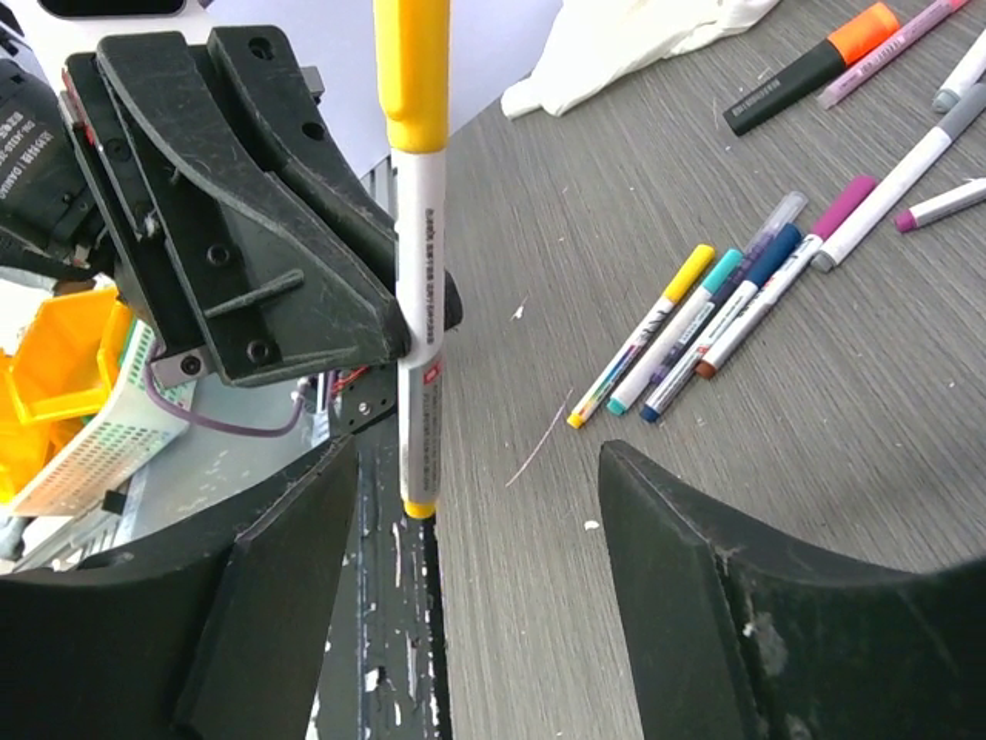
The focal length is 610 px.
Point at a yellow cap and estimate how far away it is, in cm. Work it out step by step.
Pixel: (412, 26)
Endpoints: (378, 77), (447, 77)
Span in pixels = 447 − 378 = 69 px
Real span ≈ 1.1 cm
Distance = focal length × real span ÷ span in pixels = 610 × 1.1 ÷ 69 = 9.7 cm
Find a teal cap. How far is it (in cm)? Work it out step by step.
Pixel: (731, 261)
Endpoints: (706, 289), (740, 249)
Span in pixels = √((740 − 706)² + (289 − 249)²) = 52 px
Real span ≈ 3.1 cm
Distance = focal length × real span ÷ span in pixels = 610 × 3.1 ÷ 52 = 36.4 cm
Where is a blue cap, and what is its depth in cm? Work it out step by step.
Pixel: (789, 238)
Endpoints: (754, 282), (796, 229)
Span in pixels = √((796 − 754)² + (282 − 229)²) = 68 px
Real span ≈ 3.8 cm
Distance = focal length × real span ÷ span in pixels = 610 × 3.8 ÷ 68 = 34.1 cm
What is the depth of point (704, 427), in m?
0.334
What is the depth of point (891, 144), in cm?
34.2
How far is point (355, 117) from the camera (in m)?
0.734
